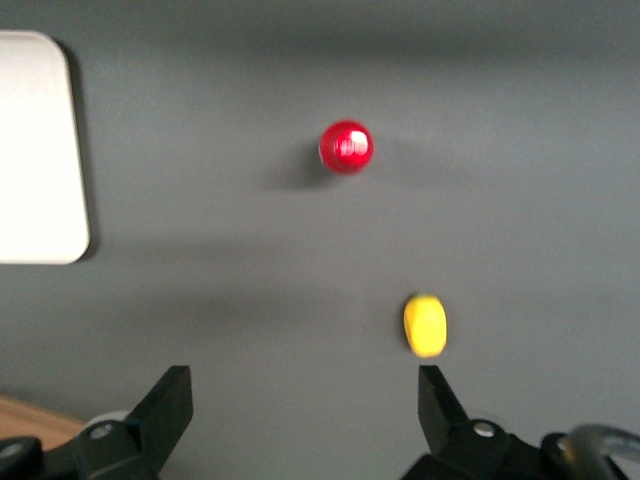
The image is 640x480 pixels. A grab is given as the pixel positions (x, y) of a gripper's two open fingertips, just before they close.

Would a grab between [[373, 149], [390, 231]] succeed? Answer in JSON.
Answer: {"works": false, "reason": "finger_hits_object"}

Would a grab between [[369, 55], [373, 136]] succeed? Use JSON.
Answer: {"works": false, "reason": "finger_hits_object"}

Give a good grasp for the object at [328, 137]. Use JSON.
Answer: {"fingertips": [[338, 109], [351, 185]]}

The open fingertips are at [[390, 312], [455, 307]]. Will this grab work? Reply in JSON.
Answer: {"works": true}

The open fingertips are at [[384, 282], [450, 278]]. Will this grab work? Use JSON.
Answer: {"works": false, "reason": "misses"}

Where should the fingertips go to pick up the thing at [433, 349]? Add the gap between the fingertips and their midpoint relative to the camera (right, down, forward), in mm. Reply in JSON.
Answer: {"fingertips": [[396, 324], [449, 322]], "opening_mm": 71, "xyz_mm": [131, 110, 512]}

